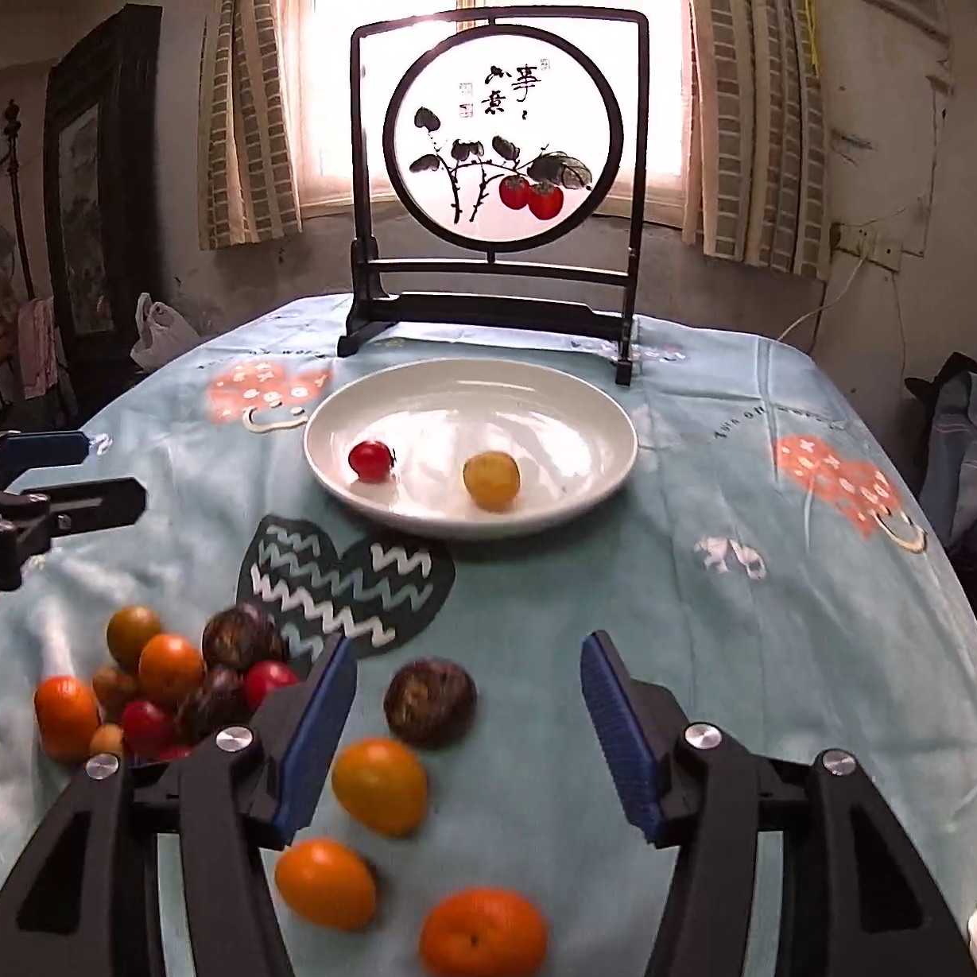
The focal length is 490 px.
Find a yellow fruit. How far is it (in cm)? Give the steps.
Location: (491, 480)
Edge pixels: (463, 481), (521, 481)
Apparent size = 521 − 463 = 58 px
Actual size ≈ 3.6 cm
Depth = focal length × actual size / apparent size = 490 × 3.6 / 58 = 30.4 cm
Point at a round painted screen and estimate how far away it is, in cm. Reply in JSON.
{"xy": [502, 137], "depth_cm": 43.3}
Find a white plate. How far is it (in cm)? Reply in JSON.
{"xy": [558, 422], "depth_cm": 42.3}
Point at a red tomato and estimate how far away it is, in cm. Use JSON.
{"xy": [371, 461], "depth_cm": 34.2}
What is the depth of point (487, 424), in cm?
42.4
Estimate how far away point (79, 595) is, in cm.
26.8
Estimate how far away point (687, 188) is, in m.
0.790
